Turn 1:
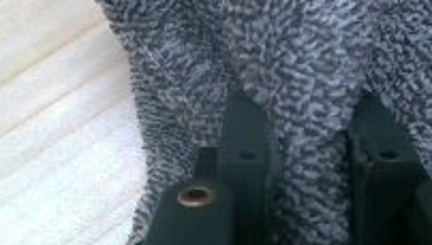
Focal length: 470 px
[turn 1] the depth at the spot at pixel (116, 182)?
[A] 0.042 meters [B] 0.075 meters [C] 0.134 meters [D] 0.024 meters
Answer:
[C]
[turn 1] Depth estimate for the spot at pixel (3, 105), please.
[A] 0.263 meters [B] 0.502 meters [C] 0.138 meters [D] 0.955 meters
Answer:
[C]
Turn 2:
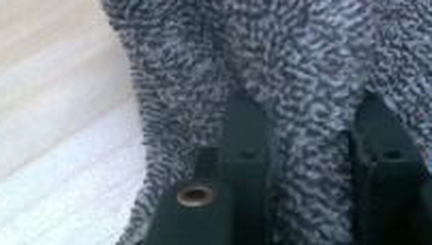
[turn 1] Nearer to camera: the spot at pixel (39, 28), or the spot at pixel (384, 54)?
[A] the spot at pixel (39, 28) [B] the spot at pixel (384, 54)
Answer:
[B]
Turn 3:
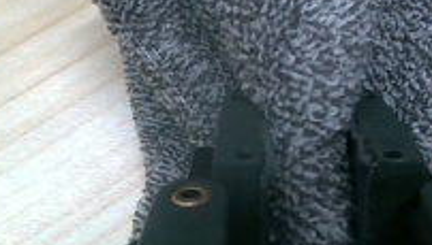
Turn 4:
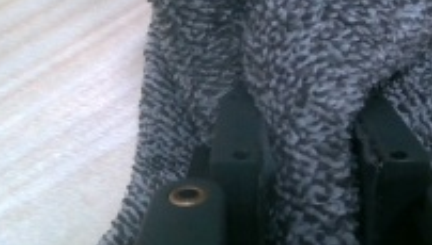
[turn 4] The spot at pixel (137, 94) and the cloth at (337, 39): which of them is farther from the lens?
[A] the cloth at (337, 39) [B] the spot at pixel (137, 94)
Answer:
[B]
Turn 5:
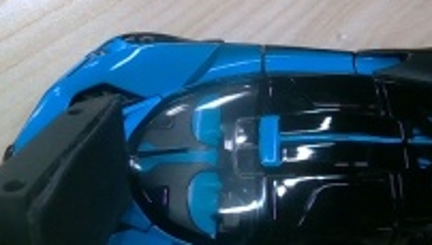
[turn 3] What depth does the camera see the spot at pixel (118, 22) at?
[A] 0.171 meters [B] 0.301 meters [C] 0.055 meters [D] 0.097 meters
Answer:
[D]
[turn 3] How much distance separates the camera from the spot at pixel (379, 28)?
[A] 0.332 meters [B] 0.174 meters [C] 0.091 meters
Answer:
[C]
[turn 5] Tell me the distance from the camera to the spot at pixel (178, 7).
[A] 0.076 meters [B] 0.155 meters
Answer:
[B]
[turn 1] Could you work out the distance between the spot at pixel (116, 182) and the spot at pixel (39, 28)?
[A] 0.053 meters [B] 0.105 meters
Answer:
[A]
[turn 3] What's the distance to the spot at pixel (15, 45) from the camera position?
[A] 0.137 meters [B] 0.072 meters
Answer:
[A]
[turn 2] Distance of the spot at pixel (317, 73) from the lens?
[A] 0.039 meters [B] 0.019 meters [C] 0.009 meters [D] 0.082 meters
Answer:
[D]
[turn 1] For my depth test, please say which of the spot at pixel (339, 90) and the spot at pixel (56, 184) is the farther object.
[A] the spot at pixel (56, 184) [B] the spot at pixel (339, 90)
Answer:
[A]
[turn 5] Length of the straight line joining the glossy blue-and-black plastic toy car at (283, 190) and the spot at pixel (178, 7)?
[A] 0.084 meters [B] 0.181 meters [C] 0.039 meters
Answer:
[A]
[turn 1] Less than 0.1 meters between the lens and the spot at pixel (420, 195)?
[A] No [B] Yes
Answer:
[B]
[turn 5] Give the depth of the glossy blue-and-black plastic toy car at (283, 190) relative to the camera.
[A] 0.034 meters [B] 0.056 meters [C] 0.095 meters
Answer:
[C]
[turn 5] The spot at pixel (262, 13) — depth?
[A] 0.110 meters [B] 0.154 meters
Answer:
[B]
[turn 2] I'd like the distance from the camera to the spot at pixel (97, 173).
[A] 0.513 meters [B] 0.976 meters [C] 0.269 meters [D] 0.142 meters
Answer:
[D]
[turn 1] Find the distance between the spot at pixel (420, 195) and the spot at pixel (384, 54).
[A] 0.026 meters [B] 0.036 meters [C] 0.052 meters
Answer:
[B]
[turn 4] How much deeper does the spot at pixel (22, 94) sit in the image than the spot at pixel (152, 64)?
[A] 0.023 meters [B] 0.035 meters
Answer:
[A]
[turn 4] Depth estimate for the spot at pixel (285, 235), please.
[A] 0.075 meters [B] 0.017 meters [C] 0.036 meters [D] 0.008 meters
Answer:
[A]
